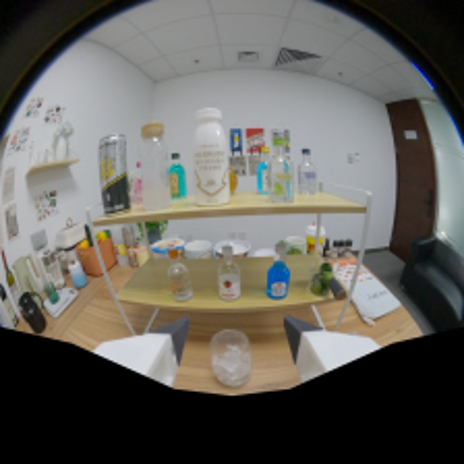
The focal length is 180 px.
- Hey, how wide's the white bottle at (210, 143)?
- I'd put it at 4.3 cm.
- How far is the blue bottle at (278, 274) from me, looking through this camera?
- Roughly 28.8 cm from the viewpoint.
